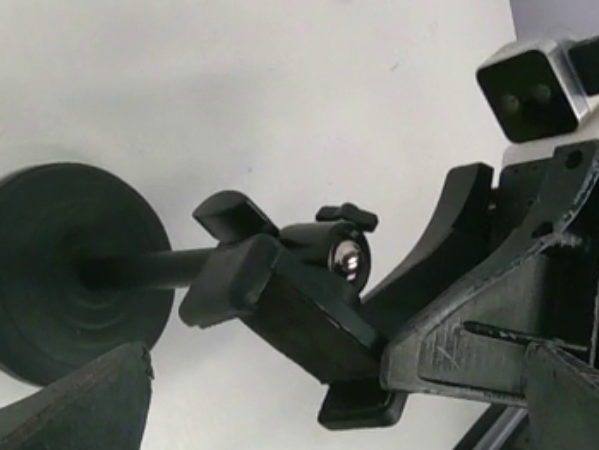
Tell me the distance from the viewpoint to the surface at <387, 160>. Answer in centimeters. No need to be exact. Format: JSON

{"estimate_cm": 57}

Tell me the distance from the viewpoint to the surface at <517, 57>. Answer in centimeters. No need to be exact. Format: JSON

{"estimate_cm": 28}

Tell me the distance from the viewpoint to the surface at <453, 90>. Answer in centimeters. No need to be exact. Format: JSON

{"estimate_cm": 67}

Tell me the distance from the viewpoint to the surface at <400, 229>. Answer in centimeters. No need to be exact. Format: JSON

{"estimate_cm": 57}

